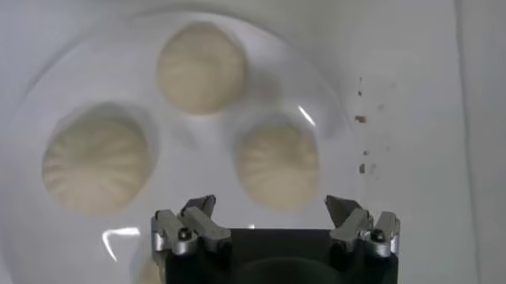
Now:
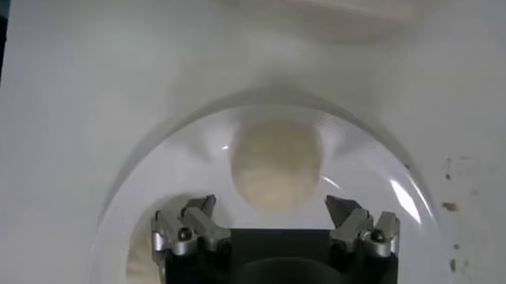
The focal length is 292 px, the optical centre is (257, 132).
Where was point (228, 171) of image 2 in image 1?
[155, 82]
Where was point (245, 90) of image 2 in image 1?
[173, 5]
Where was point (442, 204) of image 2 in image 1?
[355, 117]
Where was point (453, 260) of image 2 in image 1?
[362, 164]
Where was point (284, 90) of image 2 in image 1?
[211, 8]
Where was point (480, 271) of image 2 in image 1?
[384, 172]
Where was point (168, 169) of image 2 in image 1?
[90, 75]
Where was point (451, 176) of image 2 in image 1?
[362, 92]
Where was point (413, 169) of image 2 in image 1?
[330, 85]
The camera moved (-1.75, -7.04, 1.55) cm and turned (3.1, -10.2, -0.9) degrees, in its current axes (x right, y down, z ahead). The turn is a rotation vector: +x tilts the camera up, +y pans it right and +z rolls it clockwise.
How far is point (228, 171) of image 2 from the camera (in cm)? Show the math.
In image 1: (155, 82)
Lens distortion: small
Corrected for the turn = (155, 82) rotated by (-3.1, 10.2, 0.9) degrees = (212, 99)
Shift in y = 99 − 171 = -72 px
Pixels from centre = 99 − 132 = -33 px
Depth = (focal length × move down − pixels from centre × move ahead) / shift = (292 × (-7.04) − (-33) × 1.55) / (-72) = (-2055.68 − (-51.15)) / (-72) = -2004.53 / (-72) = 27.8 cm
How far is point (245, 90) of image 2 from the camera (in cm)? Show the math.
In image 1: (173, 5)
Lens distortion: small
Corrected for the turn = (173, 5) rotated by (-3.1, 10.2, 0.9) degrees = (230, 26)
Shift in y = 26 − 90 = -64 px
Pixels from centre = 26 − 132 = -106 px
Depth = (focal length × move down − pixels from centre × move ahead) / shift = (292 × (-7.04) − (-106) × 1.55) / (-64) = (-2055.68 − (-164.3)) / (-64) = -1891.38 / (-64) = 29.6 cm
